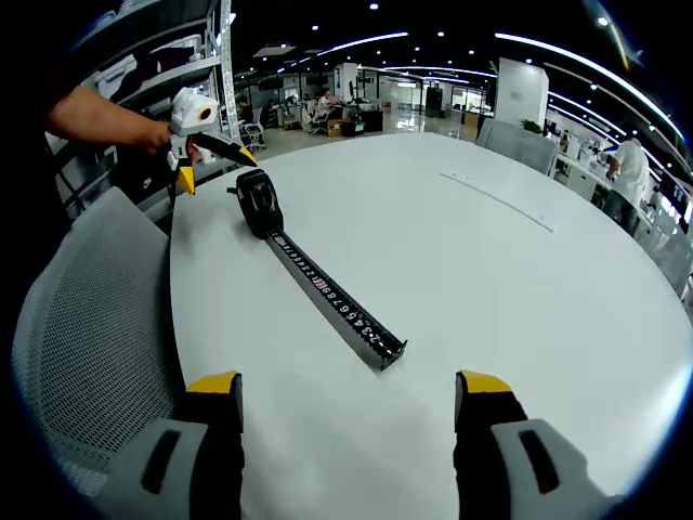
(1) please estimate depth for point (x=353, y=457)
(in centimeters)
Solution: 11.7 centimeters, roughly.
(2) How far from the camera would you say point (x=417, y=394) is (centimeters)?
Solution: It's 15.1 centimeters away.
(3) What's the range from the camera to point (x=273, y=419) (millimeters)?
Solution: The depth is 137 millimeters.
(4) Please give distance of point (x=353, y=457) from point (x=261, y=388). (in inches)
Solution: The distance is about 3.5 inches.
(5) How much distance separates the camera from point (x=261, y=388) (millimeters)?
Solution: I'd say 155 millimeters.
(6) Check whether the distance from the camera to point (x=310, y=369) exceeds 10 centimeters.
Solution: Yes
